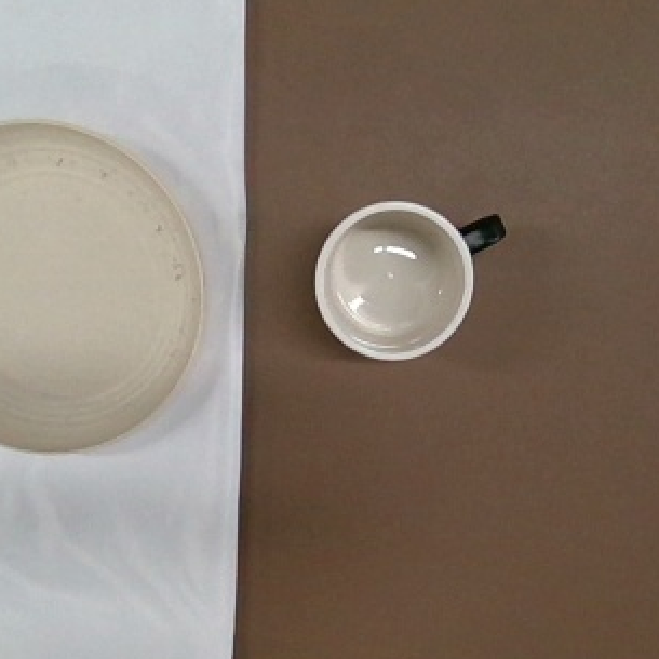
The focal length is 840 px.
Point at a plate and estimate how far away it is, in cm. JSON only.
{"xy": [44, 275], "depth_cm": 59.2}
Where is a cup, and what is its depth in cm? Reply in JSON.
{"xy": [394, 271], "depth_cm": 58.2}
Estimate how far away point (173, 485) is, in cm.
62.2
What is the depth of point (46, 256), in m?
0.59
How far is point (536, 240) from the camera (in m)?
0.58
